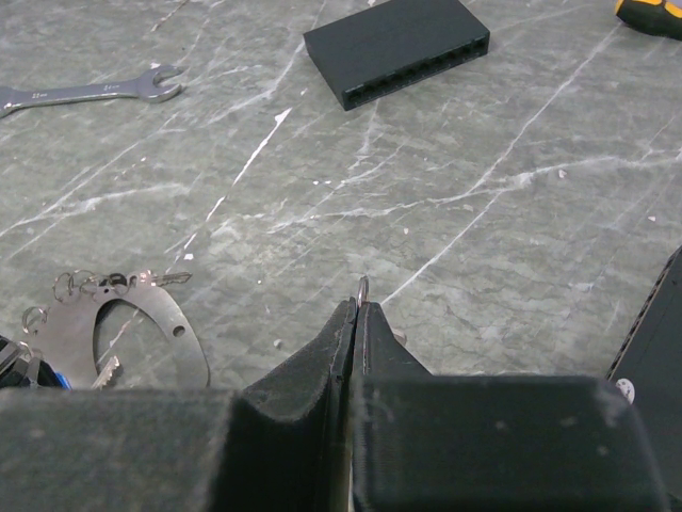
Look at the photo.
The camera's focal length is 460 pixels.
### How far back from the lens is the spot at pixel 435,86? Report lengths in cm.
approx. 44.2 cm

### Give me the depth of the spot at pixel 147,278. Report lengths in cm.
approx. 38.5 cm

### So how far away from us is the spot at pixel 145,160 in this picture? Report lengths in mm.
approx. 452 mm

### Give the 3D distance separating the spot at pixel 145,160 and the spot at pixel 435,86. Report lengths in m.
approx. 0.286 m

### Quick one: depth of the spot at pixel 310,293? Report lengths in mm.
approx. 355 mm

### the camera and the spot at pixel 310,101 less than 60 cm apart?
yes

